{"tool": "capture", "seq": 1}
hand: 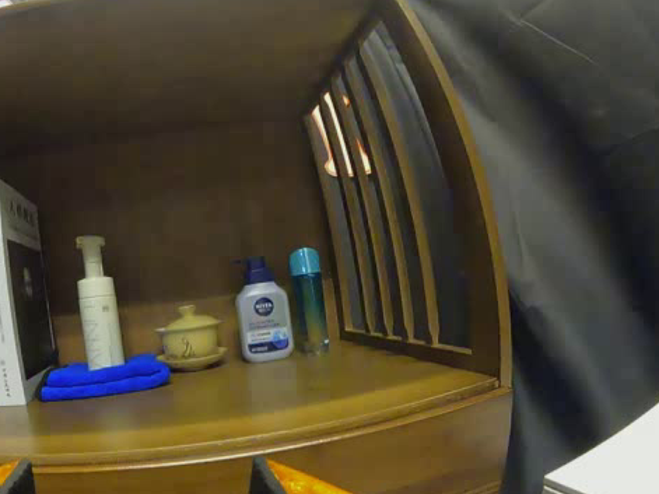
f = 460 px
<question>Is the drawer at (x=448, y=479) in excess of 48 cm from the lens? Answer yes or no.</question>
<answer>No.</answer>
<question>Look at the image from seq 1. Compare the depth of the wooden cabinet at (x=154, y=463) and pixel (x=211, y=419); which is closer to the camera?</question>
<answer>Pretty sure it's the wooden cabinet at (x=154, y=463).</answer>
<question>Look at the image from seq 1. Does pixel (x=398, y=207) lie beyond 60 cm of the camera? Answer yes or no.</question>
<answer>No.</answer>
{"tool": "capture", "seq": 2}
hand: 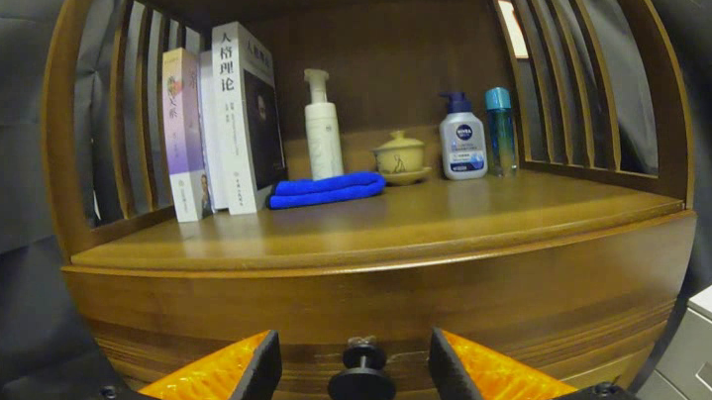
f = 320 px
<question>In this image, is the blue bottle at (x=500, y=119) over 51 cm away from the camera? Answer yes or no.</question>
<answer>No.</answer>
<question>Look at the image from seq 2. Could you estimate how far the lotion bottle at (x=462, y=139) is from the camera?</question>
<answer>The depth is 41.3 cm.</answer>
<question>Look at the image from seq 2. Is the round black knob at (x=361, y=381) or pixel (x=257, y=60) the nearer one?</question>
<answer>Closer: the round black knob at (x=361, y=381)</answer>
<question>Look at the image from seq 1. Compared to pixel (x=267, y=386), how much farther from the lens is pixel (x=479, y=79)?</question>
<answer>My estimate is 90.5 cm.</answer>
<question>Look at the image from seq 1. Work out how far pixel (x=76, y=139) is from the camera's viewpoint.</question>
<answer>Roughly 53.2 cm.</answer>
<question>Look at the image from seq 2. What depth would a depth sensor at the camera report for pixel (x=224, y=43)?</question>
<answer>That's 32.4 cm.</answer>
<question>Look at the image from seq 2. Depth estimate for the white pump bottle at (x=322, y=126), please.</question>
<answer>Somewhere near 40.8 cm.</answer>
